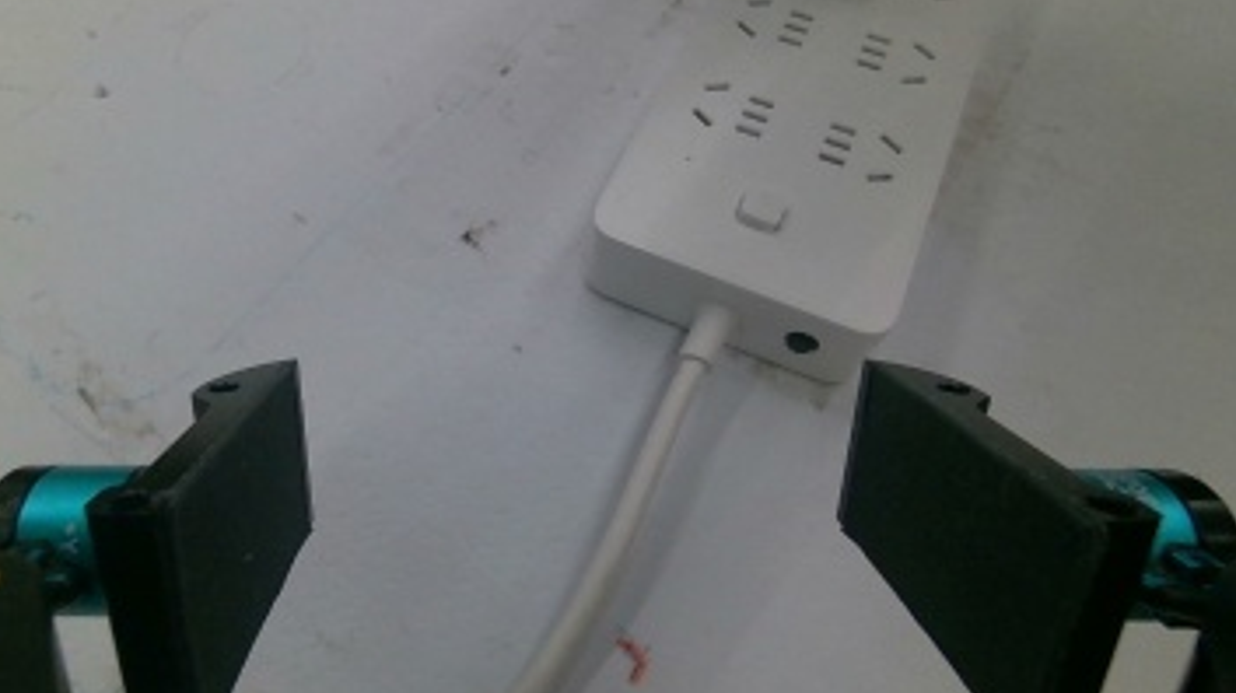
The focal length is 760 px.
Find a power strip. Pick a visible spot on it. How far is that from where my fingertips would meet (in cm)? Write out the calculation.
Where the fingertips would meet: at (572, 449), depth ≈ 11.4 cm
Power strip: at (768, 197), depth ≈ 21.2 cm
Ahead = object depth - fingertip depth = 21.2 - 11.4 = 9.8 cm
Right of the fingertips ≈ 6.3 cm
Down from the fingertips ≈ -6.4 cm
Distance = √(ahead² + right² + down²) = √(9.8² + 6.3² + (-6.4)²) = 13.3 cm
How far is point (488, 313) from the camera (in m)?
0.237
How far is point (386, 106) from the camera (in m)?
0.274
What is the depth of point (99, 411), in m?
0.226
